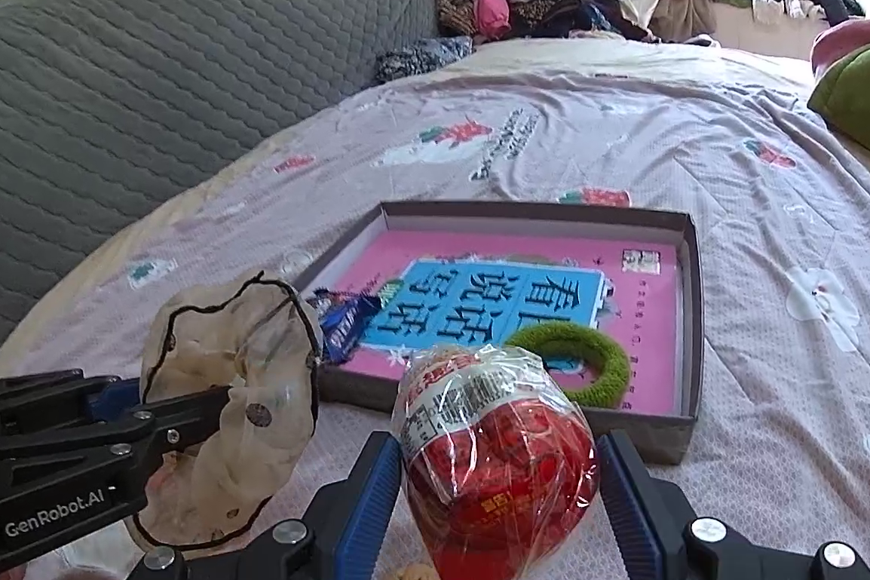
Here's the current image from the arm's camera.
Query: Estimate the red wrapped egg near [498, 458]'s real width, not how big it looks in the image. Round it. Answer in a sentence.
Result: The span of the red wrapped egg near [498, 458] from edge to edge is 0.05 m.
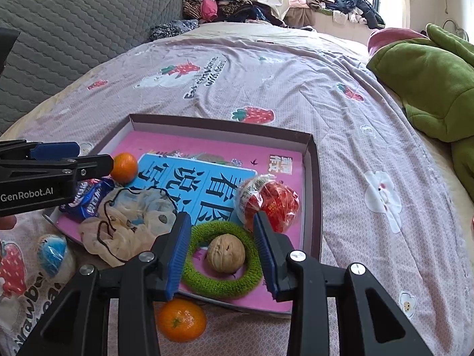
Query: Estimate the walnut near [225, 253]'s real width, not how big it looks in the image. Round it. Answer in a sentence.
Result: The span of the walnut near [225, 253] from edge to edge is 0.03 m.
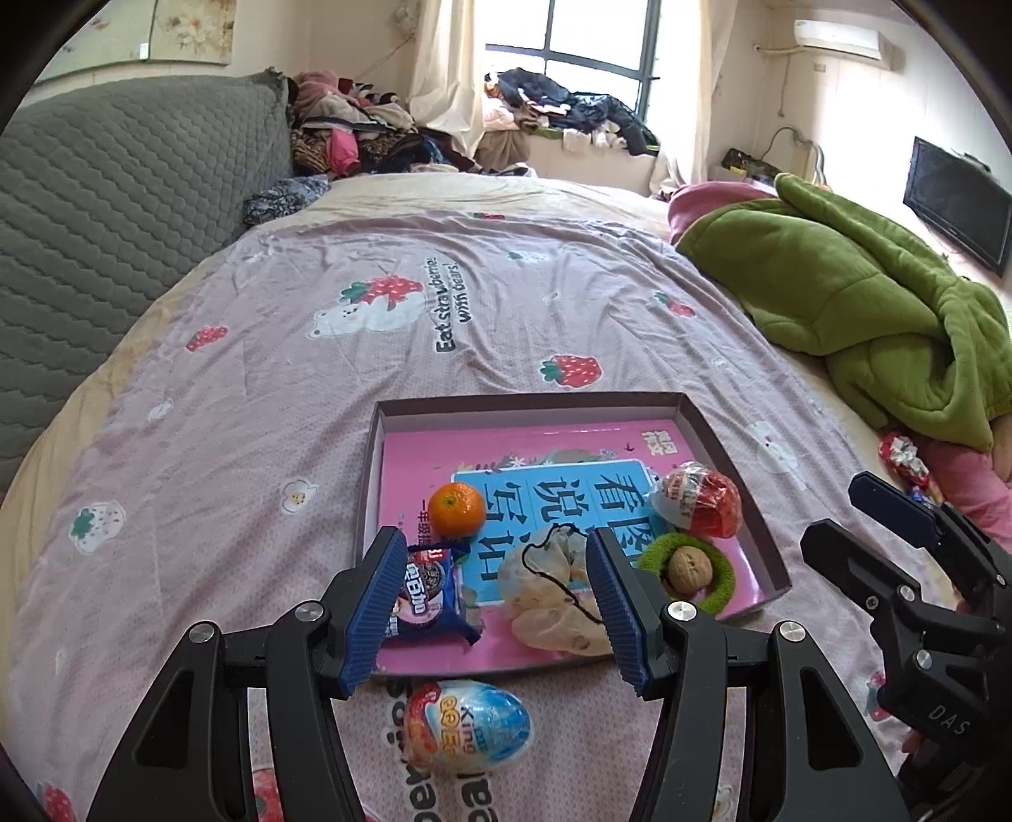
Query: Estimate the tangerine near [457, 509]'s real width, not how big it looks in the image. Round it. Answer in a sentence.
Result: The span of the tangerine near [457, 509] from edge to edge is 0.04 m.
